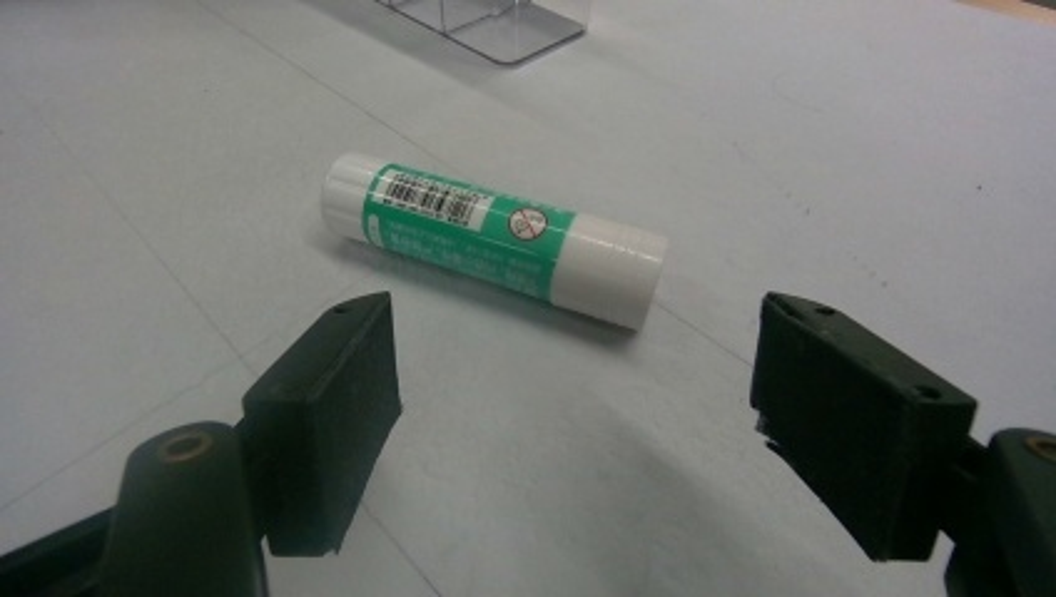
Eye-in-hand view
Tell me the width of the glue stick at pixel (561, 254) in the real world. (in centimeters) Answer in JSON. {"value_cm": 2.3}
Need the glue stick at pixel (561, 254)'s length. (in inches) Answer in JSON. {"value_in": 3.8}
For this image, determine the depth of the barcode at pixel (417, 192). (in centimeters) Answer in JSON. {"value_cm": 14.9}
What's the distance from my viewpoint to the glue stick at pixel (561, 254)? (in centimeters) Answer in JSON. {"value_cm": 13.9}
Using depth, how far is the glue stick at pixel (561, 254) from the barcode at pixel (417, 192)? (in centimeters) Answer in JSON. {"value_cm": 4.4}
